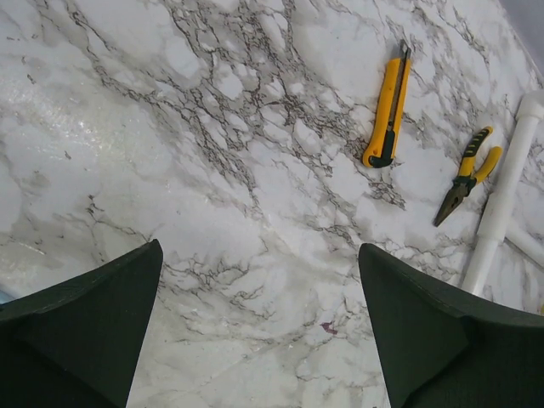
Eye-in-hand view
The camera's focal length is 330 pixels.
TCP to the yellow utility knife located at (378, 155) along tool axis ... 0.191 m.
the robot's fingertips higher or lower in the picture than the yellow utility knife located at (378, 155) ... Lower.
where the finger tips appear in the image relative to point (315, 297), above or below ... Above.
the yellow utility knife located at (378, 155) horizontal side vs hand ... Right.
